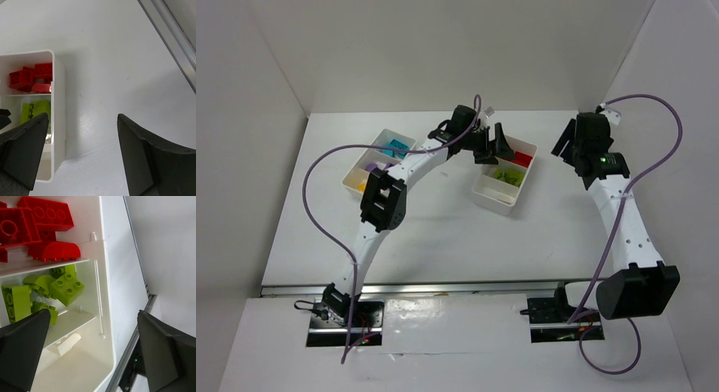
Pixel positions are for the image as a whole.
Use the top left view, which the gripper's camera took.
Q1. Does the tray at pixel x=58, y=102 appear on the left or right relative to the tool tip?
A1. left

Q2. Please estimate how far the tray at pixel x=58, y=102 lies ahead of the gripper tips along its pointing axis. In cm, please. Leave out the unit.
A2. 13.2

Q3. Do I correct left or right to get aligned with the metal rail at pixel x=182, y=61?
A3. right

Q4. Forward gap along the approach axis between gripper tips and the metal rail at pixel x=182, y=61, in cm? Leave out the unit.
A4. 21.9

